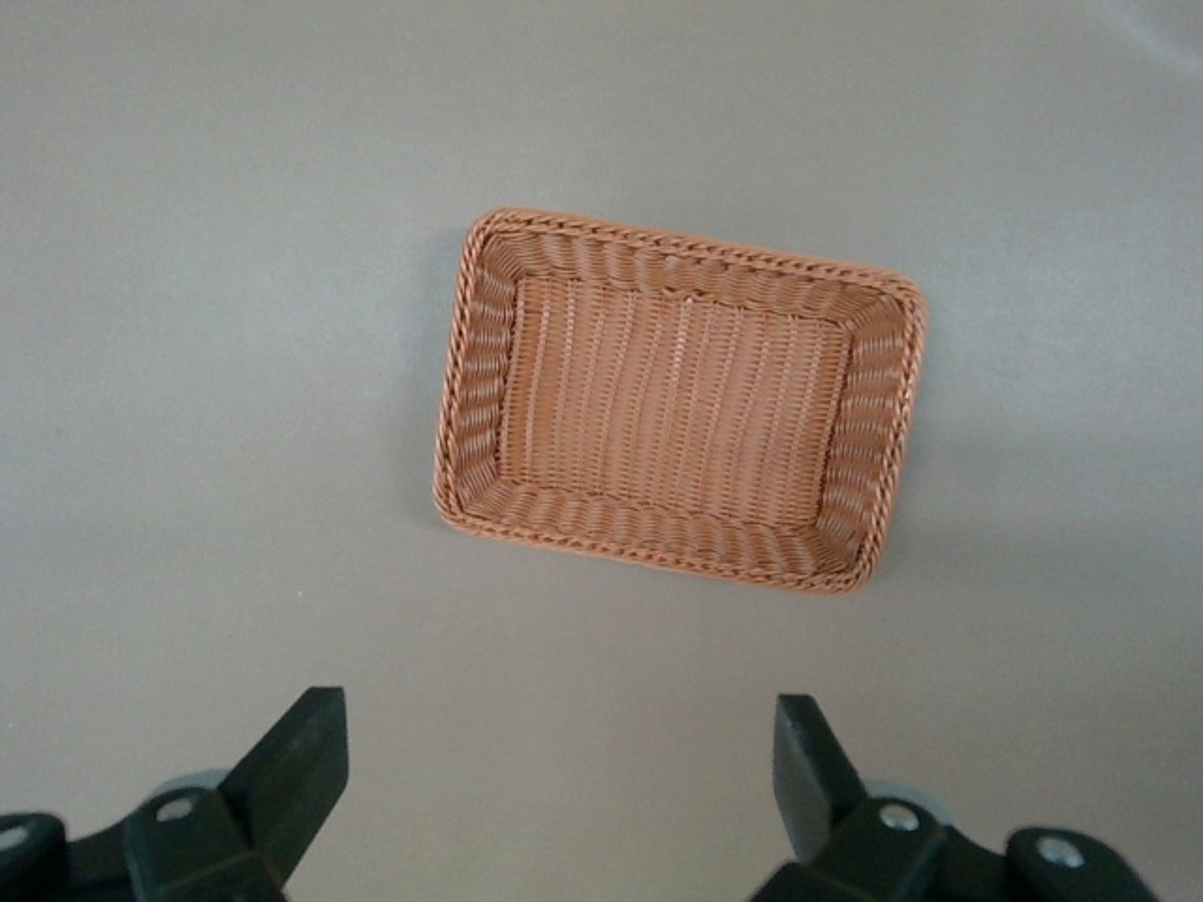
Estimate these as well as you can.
1. Before the grasp: does the brown basket fit within a 14 cm grip aperture?
No
2. Let me know the depth of the brown basket. [centimetres]
59.8 cm
